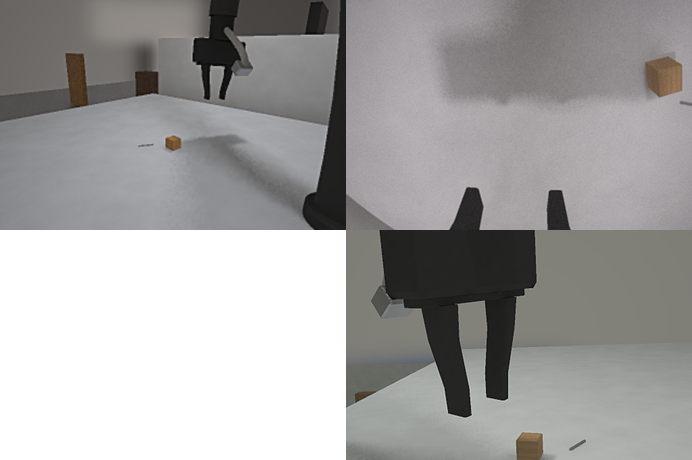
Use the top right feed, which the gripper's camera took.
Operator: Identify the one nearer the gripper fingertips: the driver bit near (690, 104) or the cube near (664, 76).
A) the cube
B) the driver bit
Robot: A
